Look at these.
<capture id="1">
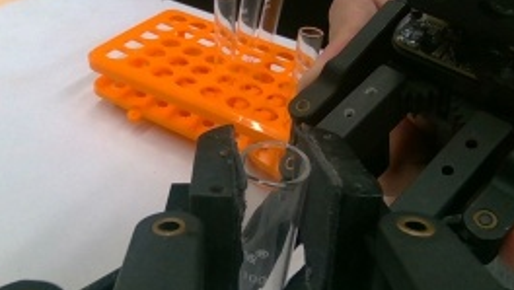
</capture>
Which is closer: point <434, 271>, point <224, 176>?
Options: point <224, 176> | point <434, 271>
point <434, 271>
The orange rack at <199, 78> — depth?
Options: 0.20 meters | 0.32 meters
0.32 meters
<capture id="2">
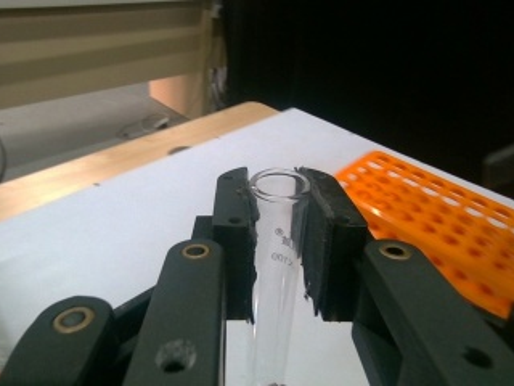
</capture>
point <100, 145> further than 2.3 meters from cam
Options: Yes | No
No
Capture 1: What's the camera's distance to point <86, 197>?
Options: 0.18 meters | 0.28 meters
0.28 meters
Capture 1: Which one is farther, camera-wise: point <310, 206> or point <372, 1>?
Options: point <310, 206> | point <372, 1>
point <372, 1>
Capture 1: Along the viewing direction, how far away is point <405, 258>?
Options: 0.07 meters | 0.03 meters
0.07 meters
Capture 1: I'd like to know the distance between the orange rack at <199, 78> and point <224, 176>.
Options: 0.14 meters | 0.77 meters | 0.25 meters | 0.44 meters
0.25 meters
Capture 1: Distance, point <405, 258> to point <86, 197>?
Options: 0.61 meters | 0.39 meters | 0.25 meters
0.25 meters
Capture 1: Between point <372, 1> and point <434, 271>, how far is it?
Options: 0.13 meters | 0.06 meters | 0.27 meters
0.13 meters
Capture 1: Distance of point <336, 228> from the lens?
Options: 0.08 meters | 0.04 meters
0.08 meters
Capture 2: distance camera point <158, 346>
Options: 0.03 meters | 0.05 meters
0.05 meters
